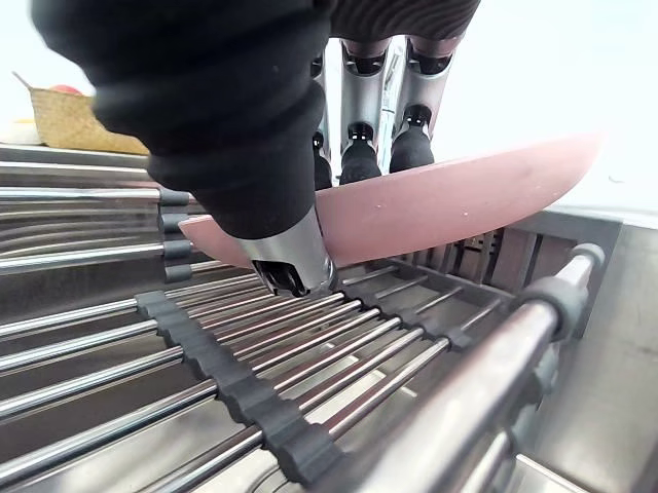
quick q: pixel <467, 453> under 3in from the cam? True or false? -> true
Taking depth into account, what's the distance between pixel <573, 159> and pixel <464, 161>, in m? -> Looks like 0.030m.
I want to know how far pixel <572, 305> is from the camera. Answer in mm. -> 59mm or so.
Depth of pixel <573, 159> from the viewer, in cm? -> Around 8.3cm.
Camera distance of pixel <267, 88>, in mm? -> It's about 48mm away.
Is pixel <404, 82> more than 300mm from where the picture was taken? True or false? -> false
